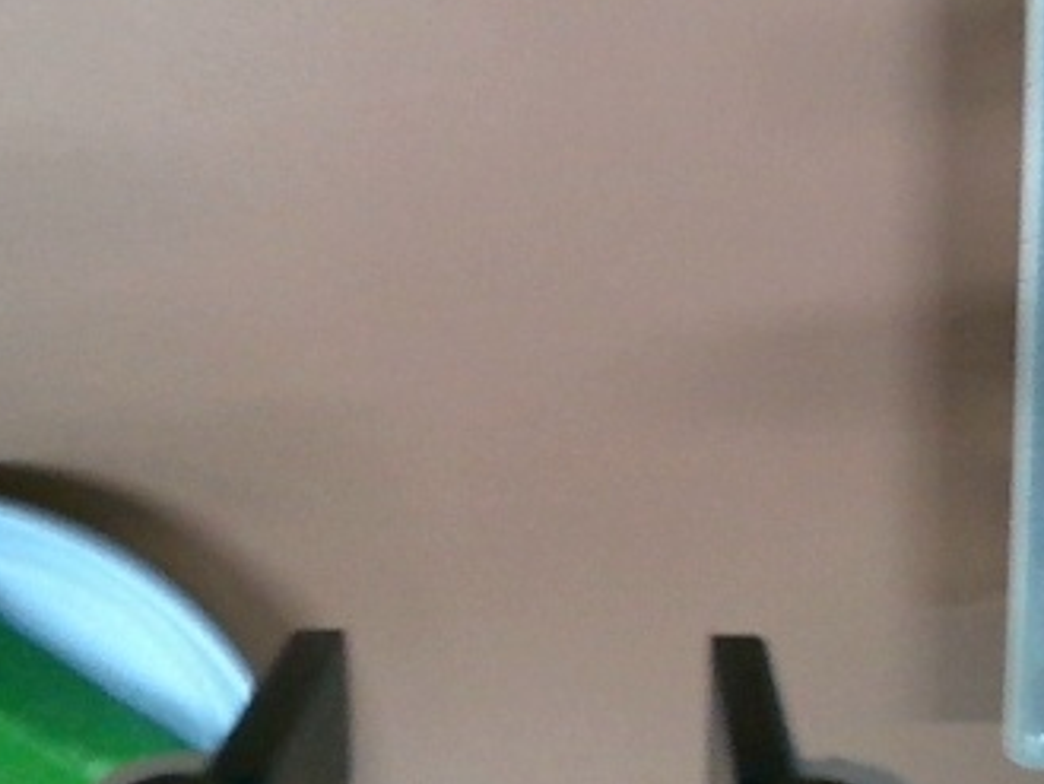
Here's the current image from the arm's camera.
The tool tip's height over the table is 20.8 centimetres.
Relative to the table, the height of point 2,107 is 0.0 centimetres.
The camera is 34.1 centimetres above the table.
